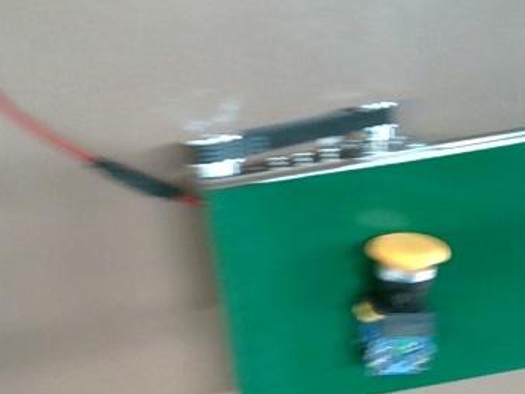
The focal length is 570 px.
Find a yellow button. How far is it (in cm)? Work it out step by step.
Pixel: (395, 251)
Opposite edges: (366, 253), (450, 253)
Apparent size = 450 - 366 = 84 px
Real size ~ 4.8 cm
Distance from the camera = focal length * real size / apparent size = 570 * 4.8 / 84 = 32.6 cm
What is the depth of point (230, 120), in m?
0.37
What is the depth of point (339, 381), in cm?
35.9
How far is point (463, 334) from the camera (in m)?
0.35
